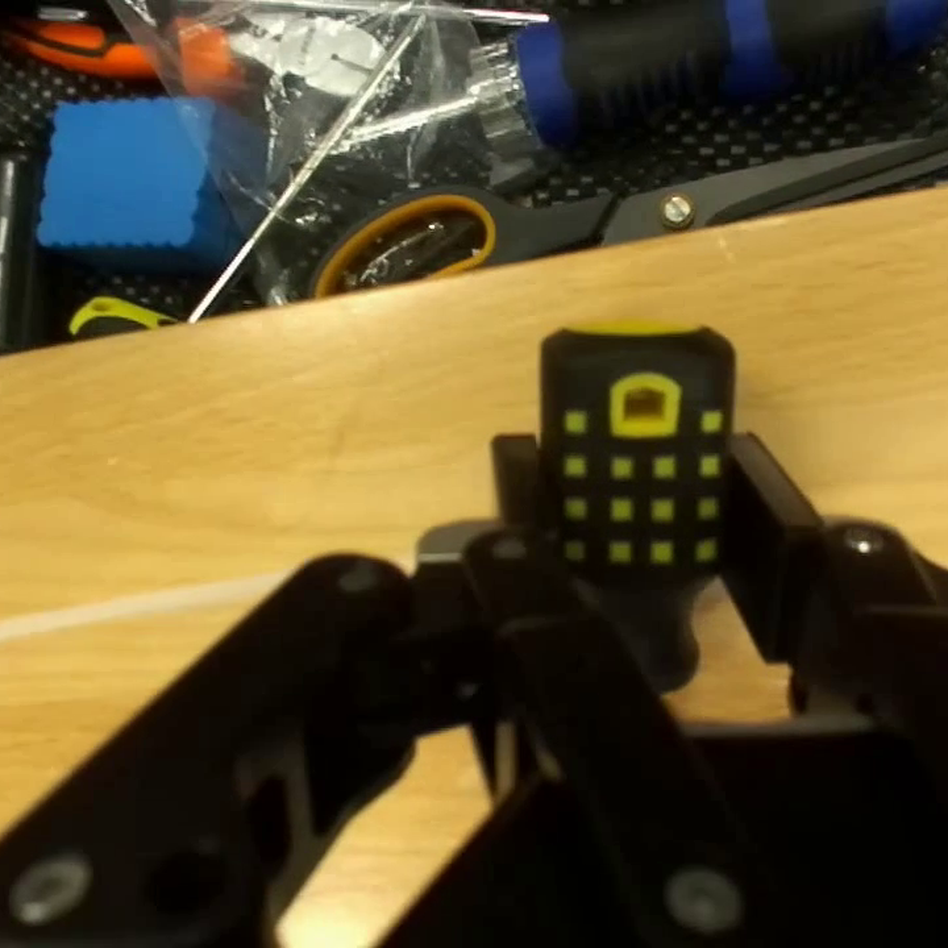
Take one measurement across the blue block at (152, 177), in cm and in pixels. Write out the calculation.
True span ~ 5.2 cm
Opposite edges: (140, 271), (164, 98)
Span in the image = sqrt((164 - 140)**2 + (271 - 98)**2) = 175 px
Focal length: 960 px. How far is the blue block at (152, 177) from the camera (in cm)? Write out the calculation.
Distance = focal length * true span / span in the image = 960 * 5.2 / 175 = 28.5 cm
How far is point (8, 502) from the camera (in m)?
0.201
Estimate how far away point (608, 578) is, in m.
0.158
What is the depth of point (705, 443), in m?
0.152
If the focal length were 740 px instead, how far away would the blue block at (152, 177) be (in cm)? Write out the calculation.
Distance = focal length * true span / span in the image = 740 * 5.2 / 175 = 22.0 cm
